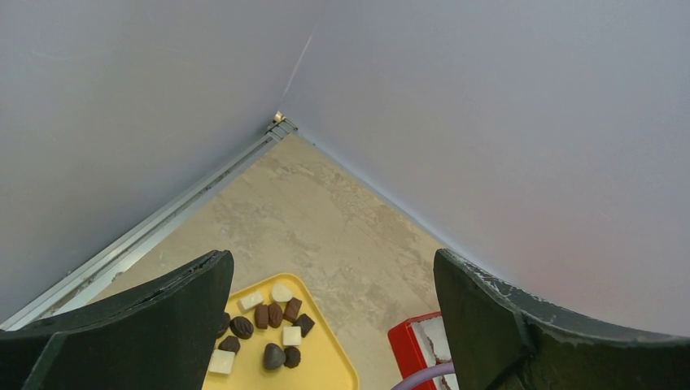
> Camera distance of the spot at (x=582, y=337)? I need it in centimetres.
Estimated at 5.7 cm.
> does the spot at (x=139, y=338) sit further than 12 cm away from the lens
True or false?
false
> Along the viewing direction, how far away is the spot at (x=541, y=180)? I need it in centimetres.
It's about 69.2 cm away.
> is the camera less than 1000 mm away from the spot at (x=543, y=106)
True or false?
true
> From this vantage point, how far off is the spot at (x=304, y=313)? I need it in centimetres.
54.4 cm from the camera.
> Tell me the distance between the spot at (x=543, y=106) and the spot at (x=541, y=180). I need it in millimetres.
About 152 mm, straight-line.
